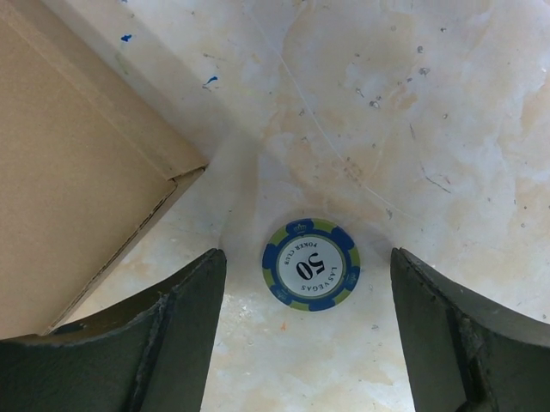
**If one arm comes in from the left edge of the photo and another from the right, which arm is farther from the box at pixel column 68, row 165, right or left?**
right

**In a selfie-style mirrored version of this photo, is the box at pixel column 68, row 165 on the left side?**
no

